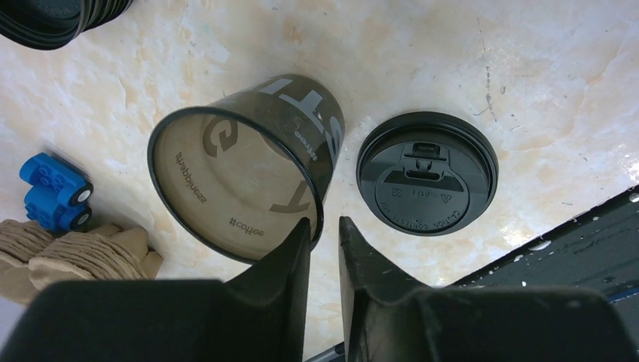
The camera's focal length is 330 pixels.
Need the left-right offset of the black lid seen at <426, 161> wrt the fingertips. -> 6.0 cm to the right.
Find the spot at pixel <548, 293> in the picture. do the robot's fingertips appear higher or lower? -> Higher.
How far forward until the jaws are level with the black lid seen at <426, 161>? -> Approximately 5.2 cm.
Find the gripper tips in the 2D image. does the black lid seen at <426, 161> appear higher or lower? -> Higher.
